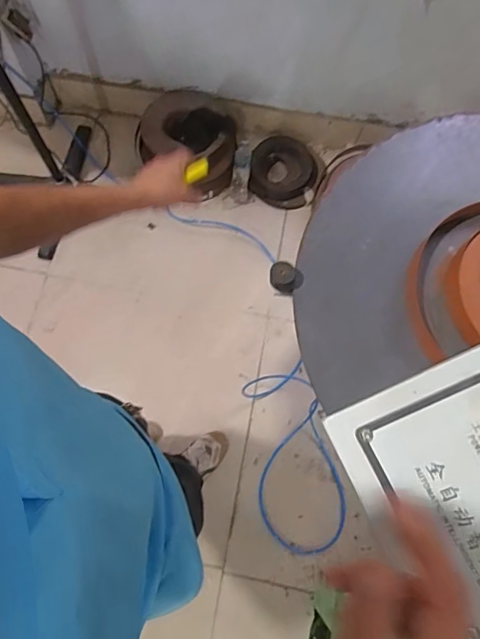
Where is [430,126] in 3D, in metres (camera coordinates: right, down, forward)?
(0.339, -0.345, 0.842)

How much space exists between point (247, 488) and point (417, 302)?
3.134 feet

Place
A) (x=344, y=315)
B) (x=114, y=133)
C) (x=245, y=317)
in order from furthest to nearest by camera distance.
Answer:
(x=114, y=133)
(x=245, y=317)
(x=344, y=315)

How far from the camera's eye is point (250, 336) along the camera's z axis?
1.61 meters

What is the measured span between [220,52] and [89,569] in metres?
1.65

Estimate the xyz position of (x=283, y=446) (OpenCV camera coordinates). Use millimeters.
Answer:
(136, 407, 1505)

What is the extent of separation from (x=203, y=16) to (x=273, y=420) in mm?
1320

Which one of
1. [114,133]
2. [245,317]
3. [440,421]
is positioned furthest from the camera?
[114,133]

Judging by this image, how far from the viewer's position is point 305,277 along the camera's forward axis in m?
0.75

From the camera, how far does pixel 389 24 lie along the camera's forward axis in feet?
4.43

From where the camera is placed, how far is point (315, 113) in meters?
1.70

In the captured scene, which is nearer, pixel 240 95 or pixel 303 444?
pixel 303 444

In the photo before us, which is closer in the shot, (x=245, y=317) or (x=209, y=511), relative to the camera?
(x=209, y=511)

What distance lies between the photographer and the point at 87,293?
164.3cm

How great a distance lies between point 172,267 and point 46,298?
18.34 inches

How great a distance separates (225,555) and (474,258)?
44.89 inches

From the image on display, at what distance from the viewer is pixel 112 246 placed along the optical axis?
168.6cm

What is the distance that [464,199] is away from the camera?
2.605 feet

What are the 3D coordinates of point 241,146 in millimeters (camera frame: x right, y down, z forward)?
(3, -639, 1698)

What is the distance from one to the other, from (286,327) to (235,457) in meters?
0.46

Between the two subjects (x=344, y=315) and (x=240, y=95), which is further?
(x=240, y=95)

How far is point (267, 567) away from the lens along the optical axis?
1394 millimetres

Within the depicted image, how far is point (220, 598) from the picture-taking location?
1.40 meters
